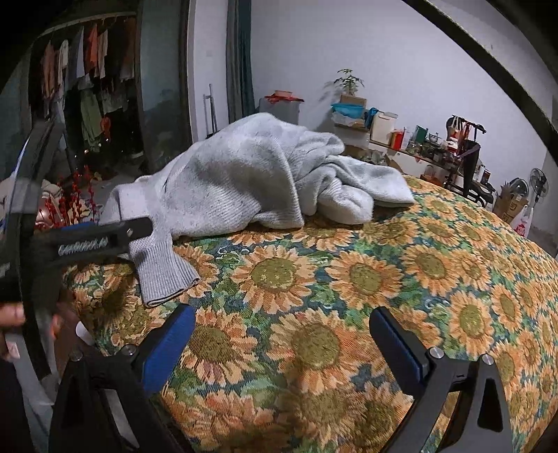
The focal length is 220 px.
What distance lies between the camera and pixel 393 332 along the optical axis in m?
0.081

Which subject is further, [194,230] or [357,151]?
[357,151]

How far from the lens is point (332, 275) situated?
212 mm

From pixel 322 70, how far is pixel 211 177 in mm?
2617

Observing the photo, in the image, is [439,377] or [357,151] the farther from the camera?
[357,151]

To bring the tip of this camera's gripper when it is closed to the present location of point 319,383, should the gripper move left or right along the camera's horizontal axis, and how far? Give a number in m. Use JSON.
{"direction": "right", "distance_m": 0.028}

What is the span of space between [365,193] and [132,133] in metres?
2.459

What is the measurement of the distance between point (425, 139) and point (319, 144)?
2.375m

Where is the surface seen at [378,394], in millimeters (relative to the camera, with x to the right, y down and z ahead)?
(76, 122, 120)

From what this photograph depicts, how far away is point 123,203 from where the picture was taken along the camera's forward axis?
8.76 inches

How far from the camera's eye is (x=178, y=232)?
0.759 ft

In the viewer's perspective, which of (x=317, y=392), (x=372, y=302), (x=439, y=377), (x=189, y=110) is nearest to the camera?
(x=439, y=377)

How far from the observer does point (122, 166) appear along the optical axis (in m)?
1.981

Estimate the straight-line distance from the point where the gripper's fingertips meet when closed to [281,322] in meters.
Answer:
0.057

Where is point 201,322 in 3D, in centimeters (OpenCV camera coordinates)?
(-7.1, 7.4, 17.0)

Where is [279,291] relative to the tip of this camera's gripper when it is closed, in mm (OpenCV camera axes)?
(-3, 12, 68)

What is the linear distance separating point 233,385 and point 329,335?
9.0 centimetres

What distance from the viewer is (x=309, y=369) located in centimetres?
14.4

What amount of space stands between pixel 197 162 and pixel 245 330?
207 millimetres

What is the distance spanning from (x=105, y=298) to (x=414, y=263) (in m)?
0.362

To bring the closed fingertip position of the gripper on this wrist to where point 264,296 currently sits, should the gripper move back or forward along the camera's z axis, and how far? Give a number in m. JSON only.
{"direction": "forward", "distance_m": 0.063}

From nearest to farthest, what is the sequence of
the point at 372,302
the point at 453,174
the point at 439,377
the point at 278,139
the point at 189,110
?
1. the point at 439,377
2. the point at 372,302
3. the point at 278,139
4. the point at 453,174
5. the point at 189,110

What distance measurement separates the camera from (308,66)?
75.76 inches

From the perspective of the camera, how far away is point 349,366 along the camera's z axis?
144 millimetres

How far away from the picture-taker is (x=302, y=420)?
0.113 m

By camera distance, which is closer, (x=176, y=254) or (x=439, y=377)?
(x=439, y=377)

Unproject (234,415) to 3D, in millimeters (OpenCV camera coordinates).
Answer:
(-35, 130, 114)
